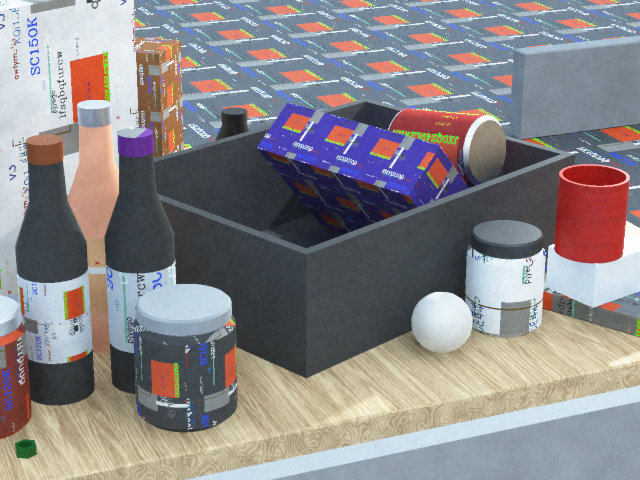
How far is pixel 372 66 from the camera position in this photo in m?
4.743

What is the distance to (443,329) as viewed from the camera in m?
1.356

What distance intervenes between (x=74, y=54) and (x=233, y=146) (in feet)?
0.746

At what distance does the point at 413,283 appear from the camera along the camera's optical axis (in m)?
1.417

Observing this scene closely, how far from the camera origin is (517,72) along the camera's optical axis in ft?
13.065

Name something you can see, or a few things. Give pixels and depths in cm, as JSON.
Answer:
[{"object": "bottle", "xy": [54, 282], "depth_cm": 124.6}]

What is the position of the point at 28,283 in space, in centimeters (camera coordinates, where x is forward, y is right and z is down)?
(125.1, -24.5, 3.7)

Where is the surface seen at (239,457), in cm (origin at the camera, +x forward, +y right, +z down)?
(123.4, -6.7, 18.0)

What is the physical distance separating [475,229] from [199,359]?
0.338m

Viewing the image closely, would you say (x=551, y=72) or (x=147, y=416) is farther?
(x=551, y=72)

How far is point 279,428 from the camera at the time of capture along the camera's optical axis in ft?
4.104

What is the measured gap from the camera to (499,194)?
4.860 feet

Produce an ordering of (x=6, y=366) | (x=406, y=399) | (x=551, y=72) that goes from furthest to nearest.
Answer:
(x=551, y=72), (x=406, y=399), (x=6, y=366)

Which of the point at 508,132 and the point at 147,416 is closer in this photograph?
the point at 147,416

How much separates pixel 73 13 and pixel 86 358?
35.5cm

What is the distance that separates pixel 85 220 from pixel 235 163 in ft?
1.009

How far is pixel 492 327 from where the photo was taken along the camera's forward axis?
1413 millimetres

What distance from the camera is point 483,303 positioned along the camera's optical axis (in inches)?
55.48
